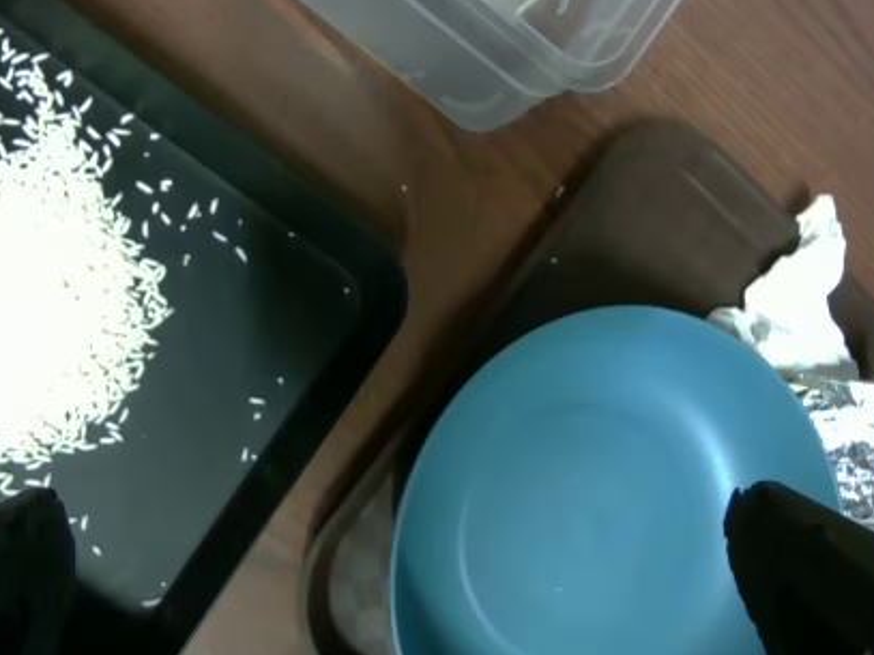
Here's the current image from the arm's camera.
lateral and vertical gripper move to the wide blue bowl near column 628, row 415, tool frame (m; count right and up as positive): (0.108, -0.128)
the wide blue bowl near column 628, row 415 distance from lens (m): 0.323
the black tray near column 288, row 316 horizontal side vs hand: left
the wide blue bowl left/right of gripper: right
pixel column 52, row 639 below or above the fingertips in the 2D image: below
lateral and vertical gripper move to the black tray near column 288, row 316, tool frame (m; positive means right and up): (-0.044, -0.071)
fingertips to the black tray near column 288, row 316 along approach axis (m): 0.183
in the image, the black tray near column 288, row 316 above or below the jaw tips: above
